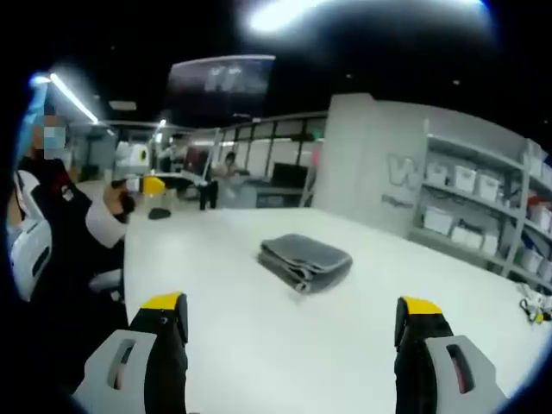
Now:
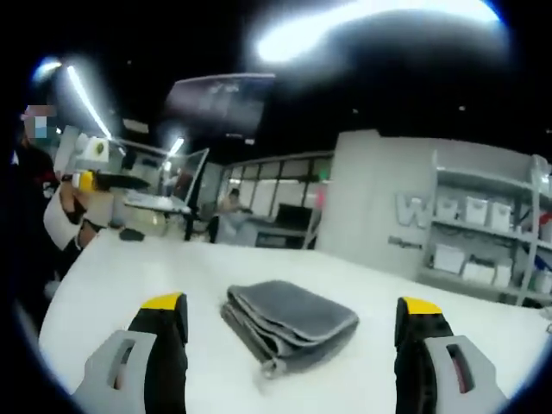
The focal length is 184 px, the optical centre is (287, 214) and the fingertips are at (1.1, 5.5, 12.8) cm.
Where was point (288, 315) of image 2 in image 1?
[307, 255]
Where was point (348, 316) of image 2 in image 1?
[345, 256]
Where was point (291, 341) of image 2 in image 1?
[311, 270]
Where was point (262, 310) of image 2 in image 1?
[289, 253]
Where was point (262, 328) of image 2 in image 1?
[292, 264]
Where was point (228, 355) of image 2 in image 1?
[272, 285]
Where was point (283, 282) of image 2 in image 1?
[298, 234]
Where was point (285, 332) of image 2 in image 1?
[308, 265]
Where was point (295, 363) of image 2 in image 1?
[315, 284]
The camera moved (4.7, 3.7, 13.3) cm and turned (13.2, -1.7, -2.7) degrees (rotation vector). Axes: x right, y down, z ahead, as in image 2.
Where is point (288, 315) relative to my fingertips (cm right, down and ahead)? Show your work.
Same point in image 1: (307, 255)
Lens distortion: significant, but it mostly cancels in the depth
Without the rotation = (307, 255) rotated by (-13.2, 1.7, 2.7) degrees = (311, 304)
Disparity in x = 311 − 288 = 23 px
Pixels from centre = 311 − 287 = 24 px
Depth = (focal length × move right − pixels from centre × move ahead) / disparity = (184 × 4.7 − 24 × 13.3) / 23 = (864.8 − 319.2) / 23 = 545.6 / 23 = 23.7 cm
Right of the camera ≈ 0.2 cm
Down from the camera ≈ 14.5 cm
Offset = (right, down, depth) − fingertips = (0.2, 14.5, 23.7) − (1.1, 5.5, 12.8) = (-0.9, 9.0, 10.9) cm
Would closing now pinch that exact spot? no
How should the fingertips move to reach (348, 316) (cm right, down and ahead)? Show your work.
Same point in image 1: (345, 256)
Lens distortion: too large to triangulate
Depth by eye ≈ 25.3 cm
Right of the camera ≈ 9.9 cm
Down from the camera ≈ 16.6 cm
Offset = (right, down, depth) − fingertips = (9.9, 16.6, 25.3) − (1.1, 5.5, 12.8) = (8.8, 11.1, 12.5) cm
Would closing now pinch that exact spot? no
